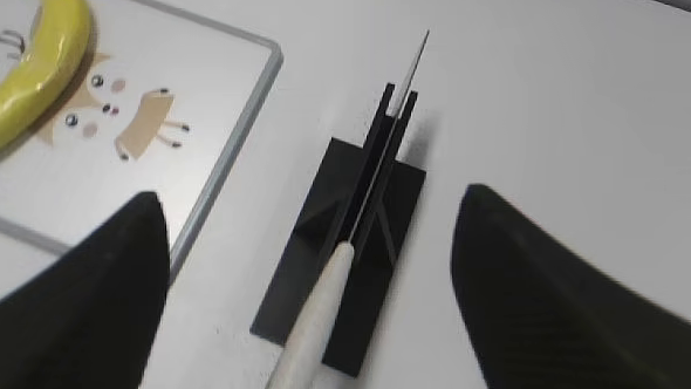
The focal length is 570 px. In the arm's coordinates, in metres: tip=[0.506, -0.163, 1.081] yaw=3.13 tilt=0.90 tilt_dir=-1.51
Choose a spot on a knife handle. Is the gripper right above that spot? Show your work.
Knife handle: pixel (316, 326)
Going straight down, the gripper lands at: (344, 355)
Gap right in the image ≈ -0.009 m
Gap up in the image ≈ 0.002 m
Image right, in the arm's axes = (cos(yaw), sin(yaw)) = (cos(3.13), sin(3.13)) = (-1.000, 0.012)
Image up, in the arm's axes = (-sin(yaw), cos(yaw)) = (-0.012, -1.000)
Move = gap right × image right + gap up × image up = -0.009 × (-1.000, 0.012) + 0.002 × (-0.012, -1.000) = (0.009, -0.002) m
Goal = tip + move = (0.506, -0.163) + (0.009, -0.002) = (0.515, -0.165) m
Length of the move = √(0.009² + (-0.002)²) = 0.009 m
Lined up (within 0.02 m)? 0.009 < 0.02, so yes
